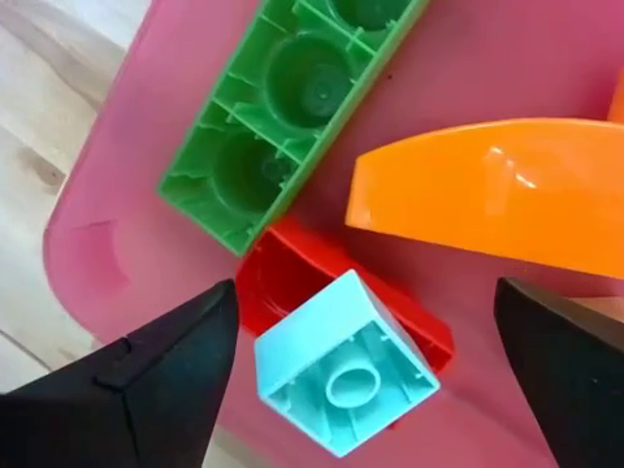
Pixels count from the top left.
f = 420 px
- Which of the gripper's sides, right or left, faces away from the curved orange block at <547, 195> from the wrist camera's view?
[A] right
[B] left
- B
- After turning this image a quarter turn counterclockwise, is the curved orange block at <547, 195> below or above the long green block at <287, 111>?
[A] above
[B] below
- A
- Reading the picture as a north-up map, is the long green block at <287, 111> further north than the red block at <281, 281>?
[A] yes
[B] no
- A
